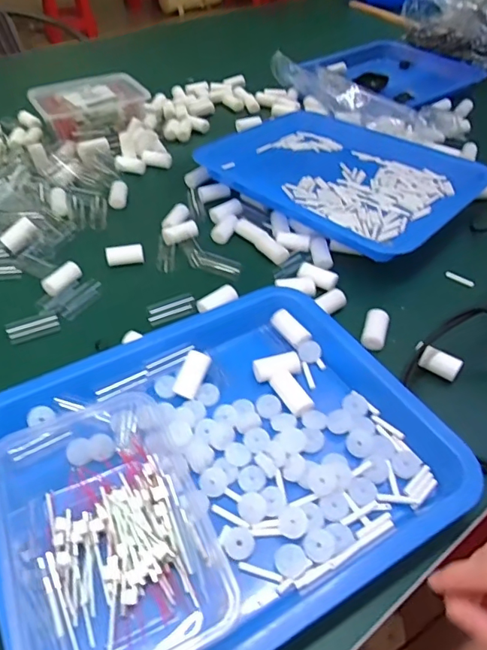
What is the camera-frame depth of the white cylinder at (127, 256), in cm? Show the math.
Edge pixels: (105, 257), (143, 253)
True size parallel to the image plane ≈ 4.4 cm
Size in pixels = √((143 − 105)² + (257 − 253)²) = 38 px
Focal length ≈ 480 px
Depth = focal length × true size ÷ size in pixels = 480 × 4.4 ÷ 38 = 55.6 cm
